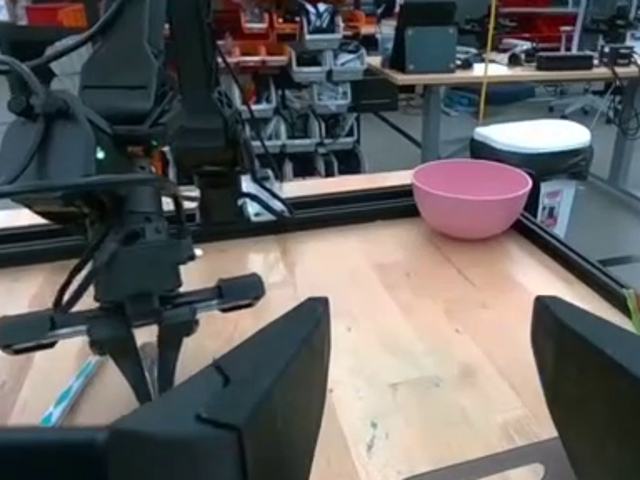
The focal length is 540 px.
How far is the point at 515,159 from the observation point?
72.84 inches

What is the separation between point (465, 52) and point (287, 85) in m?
0.832

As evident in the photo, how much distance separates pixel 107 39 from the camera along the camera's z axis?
17.32 inches

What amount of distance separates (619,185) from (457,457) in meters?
2.979

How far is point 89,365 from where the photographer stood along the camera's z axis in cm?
47.4

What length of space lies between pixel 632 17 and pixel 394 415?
3495 mm

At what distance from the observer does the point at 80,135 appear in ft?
1.222

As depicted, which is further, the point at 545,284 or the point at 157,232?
the point at 545,284

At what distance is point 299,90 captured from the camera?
7.417ft

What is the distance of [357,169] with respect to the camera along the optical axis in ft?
7.920

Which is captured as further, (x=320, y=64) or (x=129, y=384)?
(x=320, y=64)

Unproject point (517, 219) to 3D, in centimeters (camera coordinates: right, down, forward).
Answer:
(25.6, -2.7, 67.6)

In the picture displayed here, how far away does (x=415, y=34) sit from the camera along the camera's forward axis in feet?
7.052

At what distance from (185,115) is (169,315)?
26.6 centimetres

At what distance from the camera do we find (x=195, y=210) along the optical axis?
702 mm

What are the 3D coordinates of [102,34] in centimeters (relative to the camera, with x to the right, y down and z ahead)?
(-17.1, -16.4, 44.2)

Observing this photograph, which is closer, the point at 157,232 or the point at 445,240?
the point at 157,232

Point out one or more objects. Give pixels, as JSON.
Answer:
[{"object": "pink bowl", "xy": [472, 195]}]
